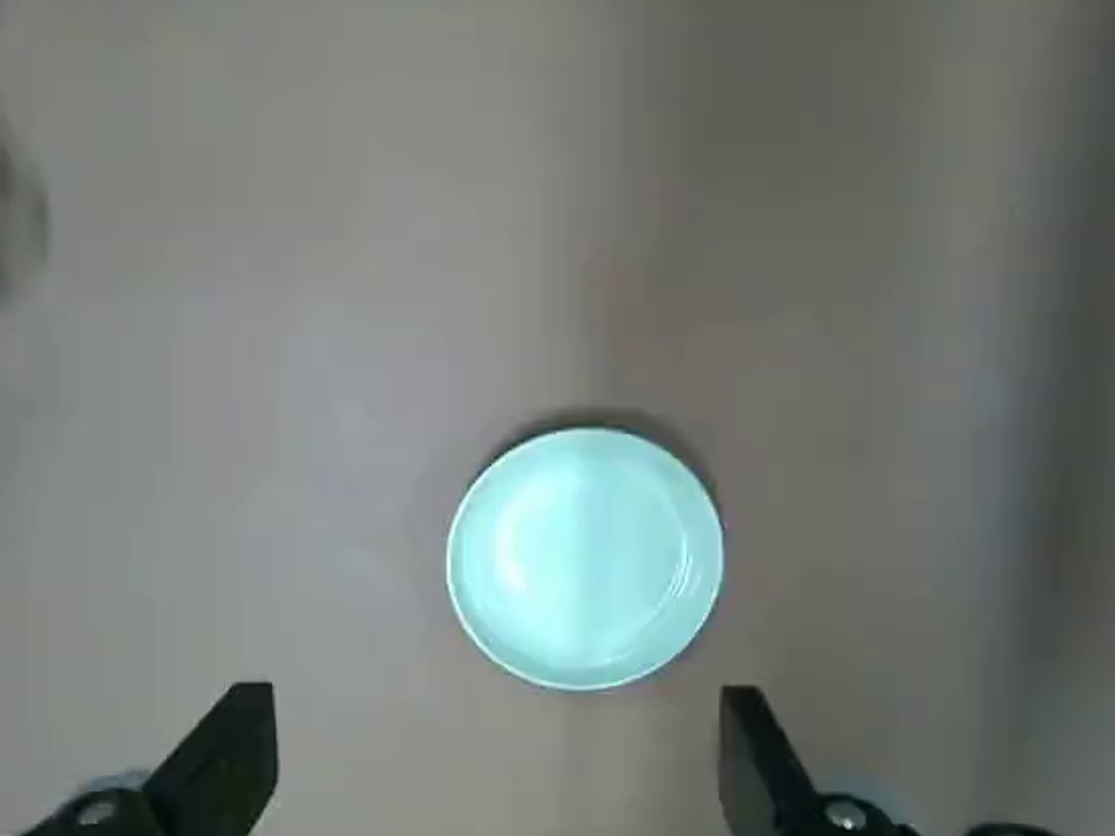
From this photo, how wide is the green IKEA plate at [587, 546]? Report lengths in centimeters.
20.0 centimeters or so.
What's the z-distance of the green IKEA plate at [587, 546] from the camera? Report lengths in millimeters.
587 millimeters, roughly.
